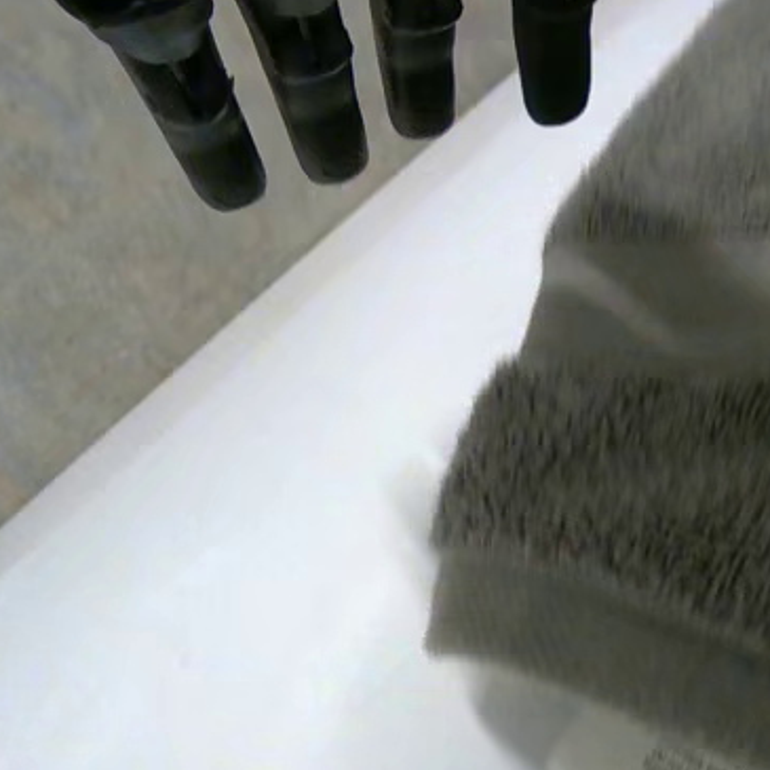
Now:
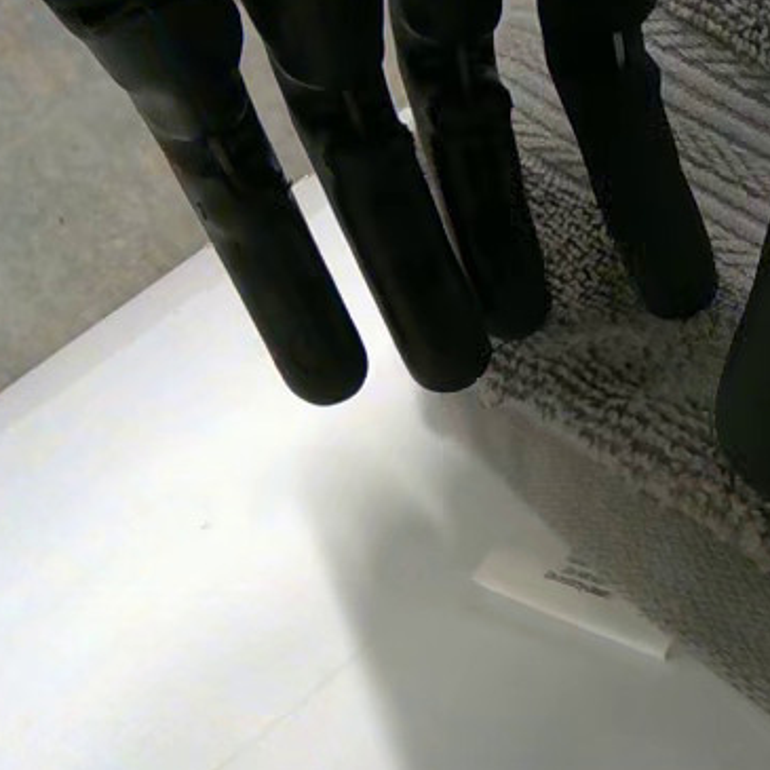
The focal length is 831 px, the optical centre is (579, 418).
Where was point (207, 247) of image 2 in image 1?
[203, 349]
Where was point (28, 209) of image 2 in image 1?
[38, 335]
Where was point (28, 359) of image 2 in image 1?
[51, 468]
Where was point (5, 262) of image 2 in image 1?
[22, 384]
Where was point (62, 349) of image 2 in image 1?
[81, 456]
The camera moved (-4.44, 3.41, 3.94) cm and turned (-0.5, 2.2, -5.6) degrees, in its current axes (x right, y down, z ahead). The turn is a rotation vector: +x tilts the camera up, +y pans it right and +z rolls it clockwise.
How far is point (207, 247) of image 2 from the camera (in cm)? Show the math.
Match in image 1: (203, 349)
Lens distortion: small
Corrected for the turn = (203, 349) rotated by (0.5, -2.2, 5.6) degrees = (173, 302)
Shift in y = 302 - 247 = 55 px
Pixels from centre = 302 - 418 = -116 px
Depth = (focal length × move down - pixels from centre × move ahead) / shift = (831 × 3.41 - (-116) × 3.94) / 55 = (2833.71 - (-457.04)) / 55 = 3290.75 / 55 = 59.8 cm
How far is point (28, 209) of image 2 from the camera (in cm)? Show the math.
Match in image 1: (38, 335)
Lens distortion: small
Corrected for the turn = (38, 335) rotated by (0.5, -2.2, 5.6) degrees = (2, 270)
Shift in y = 270 - 209 = 61 px
Pixels from centre = 270 - 418 = -148 px
Depth = (focal length × move down - pixels from centre × move ahead) / shift = (831 × 3.41 - (-148) × 3.94) / 61 = (2833.71 - (-583.12)) / 61 = 3416.83 / 61 = 56.0 cm
